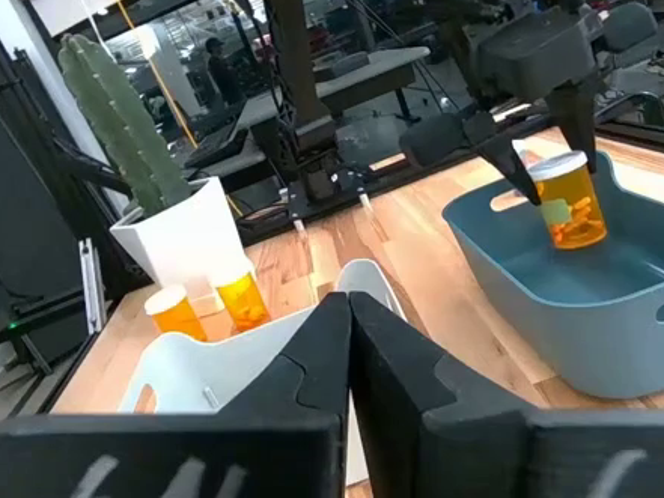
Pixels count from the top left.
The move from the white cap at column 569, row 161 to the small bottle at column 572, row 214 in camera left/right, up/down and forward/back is 1 centimeter right, 4 centimeters down and 1 centimeter forward.
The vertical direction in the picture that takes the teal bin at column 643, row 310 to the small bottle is up.
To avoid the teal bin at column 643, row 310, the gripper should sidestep left.
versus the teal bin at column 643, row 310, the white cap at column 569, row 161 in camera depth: farther
